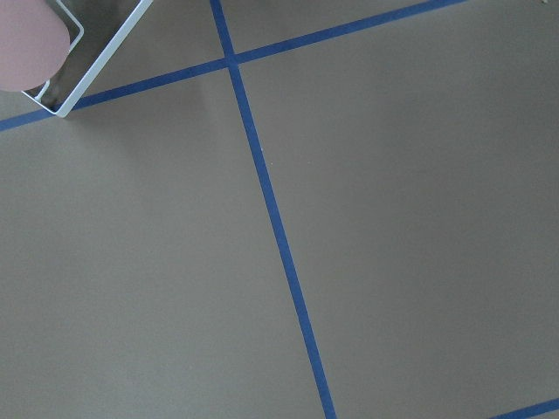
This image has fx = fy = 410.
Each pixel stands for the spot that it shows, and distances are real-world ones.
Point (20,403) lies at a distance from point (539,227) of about 52 centimetres.
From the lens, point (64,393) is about 38 centimetres away.
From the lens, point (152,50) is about 39 centimetres away.
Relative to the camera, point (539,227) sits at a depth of 39 centimetres.
